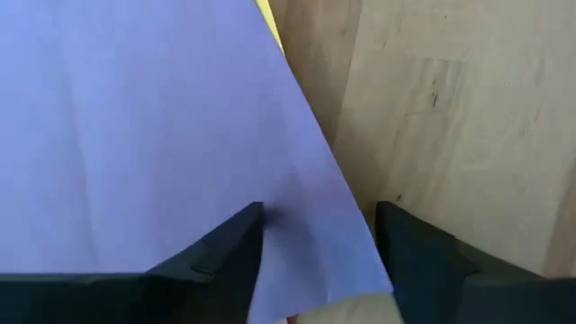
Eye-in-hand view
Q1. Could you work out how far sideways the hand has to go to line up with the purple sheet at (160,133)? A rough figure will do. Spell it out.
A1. Left six centimetres.

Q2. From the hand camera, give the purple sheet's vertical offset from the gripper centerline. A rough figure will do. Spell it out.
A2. Up three centimetres.

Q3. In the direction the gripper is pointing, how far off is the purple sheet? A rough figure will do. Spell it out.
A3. One centimetre.

